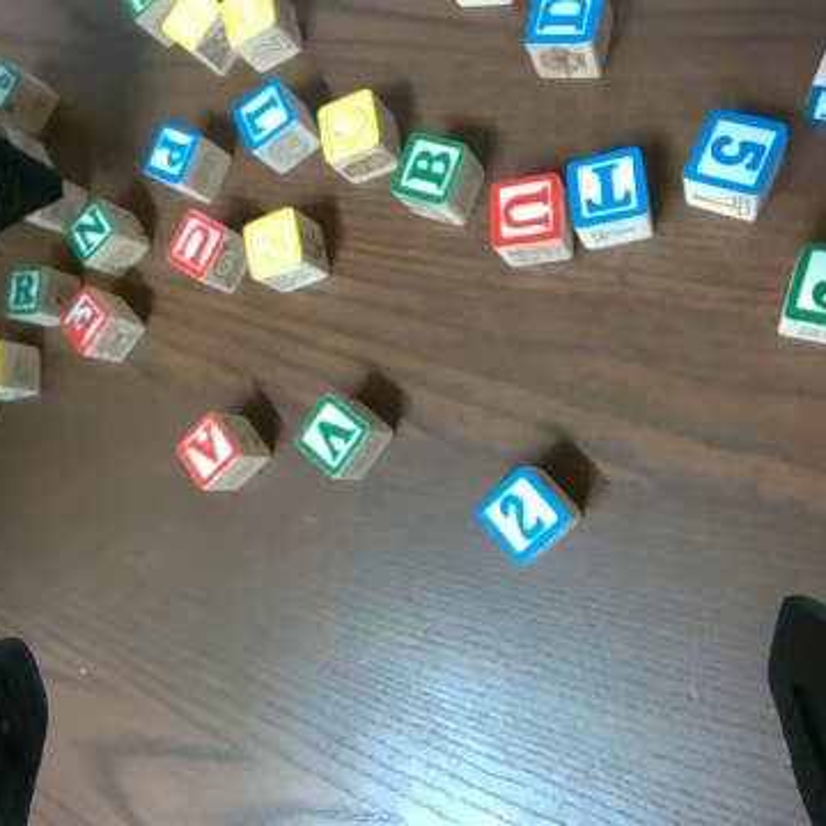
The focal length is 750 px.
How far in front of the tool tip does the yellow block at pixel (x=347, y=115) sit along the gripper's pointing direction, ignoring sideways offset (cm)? 31.6
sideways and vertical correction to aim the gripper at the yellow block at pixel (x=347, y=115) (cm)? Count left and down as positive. (1.9, -5.1)
